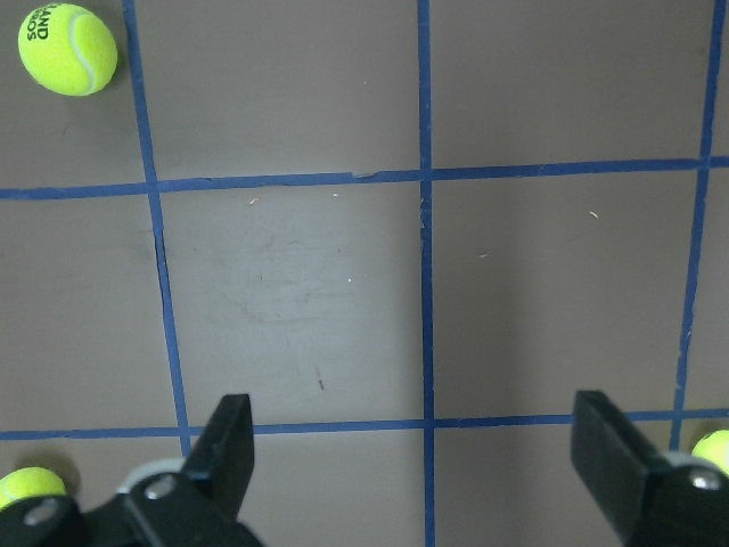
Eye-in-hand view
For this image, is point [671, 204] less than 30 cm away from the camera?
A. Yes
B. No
B. No
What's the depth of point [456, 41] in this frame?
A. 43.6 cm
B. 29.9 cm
A. 43.6 cm
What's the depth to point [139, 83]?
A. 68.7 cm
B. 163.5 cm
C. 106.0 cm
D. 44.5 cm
D. 44.5 cm
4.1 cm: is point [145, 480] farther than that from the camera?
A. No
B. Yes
B. Yes
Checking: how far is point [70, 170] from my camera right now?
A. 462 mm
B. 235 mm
A. 462 mm
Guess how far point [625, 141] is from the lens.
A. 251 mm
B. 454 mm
B. 454 mm
